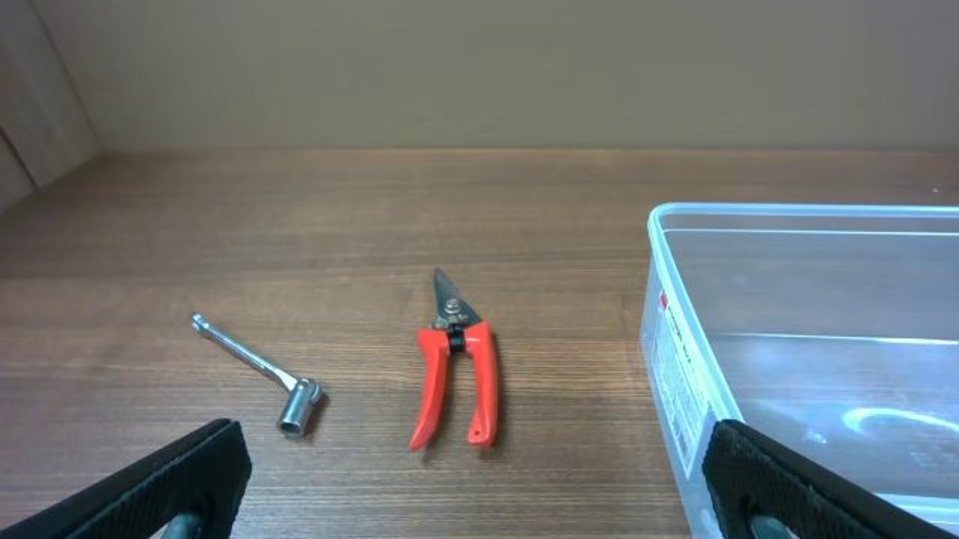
Sideways direction for the printed label near [681, 384] to reach alignment with the gripper, in image terms: left.
Which way the printed label near [681, 384] moves to reach the red pliers near [460, 334], left or right in the image: left.
Judged by distance to the camera, the red pliers near [460, 334] versus the printed label near [681, 384] is farther.
To place the red pliers near [460, 334] at the container near [800, 336], the robot would have to move it horizontally to the right in the image.
the printed label near [681, 384] is the destination; in depth from the camera, the container near [800, 336] goes closer
